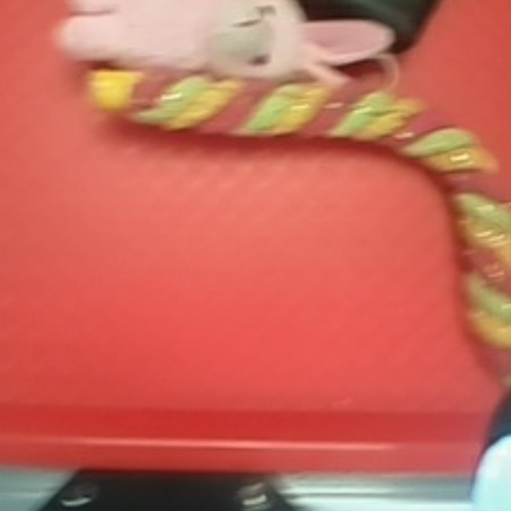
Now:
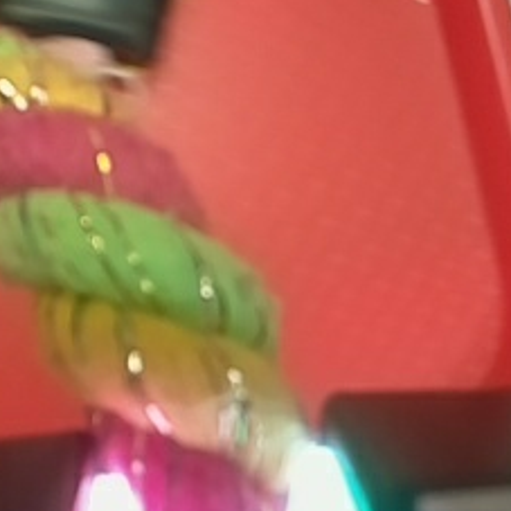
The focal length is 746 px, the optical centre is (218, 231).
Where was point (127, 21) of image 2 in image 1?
[400, 10]
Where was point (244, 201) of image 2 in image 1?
[446, 180]
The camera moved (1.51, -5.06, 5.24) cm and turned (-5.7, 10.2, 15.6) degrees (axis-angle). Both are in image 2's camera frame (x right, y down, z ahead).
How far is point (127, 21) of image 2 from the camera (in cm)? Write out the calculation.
In image 1: (400, 10)
Lens distortion: small
Without the rotation = (400, 10) rotated by (5.7, -10.2, -15.6) degrees = (193, -91)
Parallax in y = -91 − 21 = -112 px
Pixels from centre = -91 − 231 = -322 px
Depth = (focal length × move down − pixels from centre × move ahead) / parallax = (746 × (-5.06) − (-322) × 5.24) / (-112) = (-3774.76 − (-1687.28)) / (-112) = -2087.48 / (-112) = 18.6 cm
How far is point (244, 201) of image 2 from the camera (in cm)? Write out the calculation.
In image 1: (446, 180)
Lens distortion: small
Without the rotation = (446, 180) rotated by (5.7, -10.2, -15.6) degrees = (279, 68)
Parallax in y = 68 − 201 = -133 px
Pixels from centre = 68 − 231 = -163 px
Depth = (focal length × move down − pixels from centre × move ahead) / parallax = (746 × (-5.06) − (-163) × 5.24) / (-133) = (-3774.76 − (-854.12)) / (-133) = -2920.64 / (-133) = 22.0 cm
